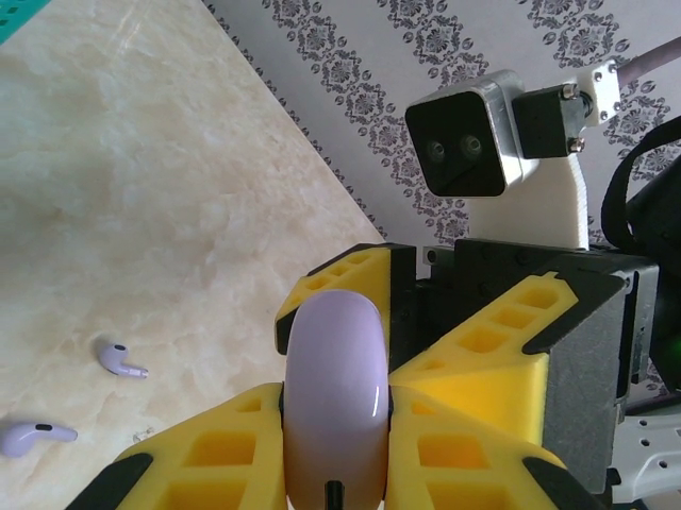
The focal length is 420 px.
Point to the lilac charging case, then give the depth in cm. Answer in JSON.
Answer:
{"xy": [334, 392], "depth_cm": 7.0}

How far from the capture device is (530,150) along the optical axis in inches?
5.94

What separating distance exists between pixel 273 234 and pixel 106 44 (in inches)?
9.34

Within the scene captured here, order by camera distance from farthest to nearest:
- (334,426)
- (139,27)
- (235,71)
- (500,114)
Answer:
(235,71) → (139,27) → (500,114) → (334,426)

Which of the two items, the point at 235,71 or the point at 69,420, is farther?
the point at 235,71

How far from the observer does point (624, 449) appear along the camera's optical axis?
0.353 meters

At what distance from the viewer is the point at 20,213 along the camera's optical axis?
10.15 inches

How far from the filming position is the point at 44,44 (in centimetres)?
33.5

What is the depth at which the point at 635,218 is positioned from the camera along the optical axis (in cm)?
18.3

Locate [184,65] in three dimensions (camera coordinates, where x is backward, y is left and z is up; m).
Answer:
(-0.465, 0.166, 0.216)

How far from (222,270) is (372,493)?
0.998 ft

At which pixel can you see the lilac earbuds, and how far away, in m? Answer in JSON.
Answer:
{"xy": [113, 358], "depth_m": 0.246}

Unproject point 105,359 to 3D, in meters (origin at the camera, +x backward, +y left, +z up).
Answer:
(-0.246, 0.135, -0.060)

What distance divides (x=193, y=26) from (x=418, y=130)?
477 millimetres

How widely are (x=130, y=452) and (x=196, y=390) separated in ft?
0.786

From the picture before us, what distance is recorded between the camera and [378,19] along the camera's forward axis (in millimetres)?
577

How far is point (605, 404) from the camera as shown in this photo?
11.1cm

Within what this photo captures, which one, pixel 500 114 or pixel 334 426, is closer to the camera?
pixel 334 426

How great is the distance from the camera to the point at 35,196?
10.63 inches
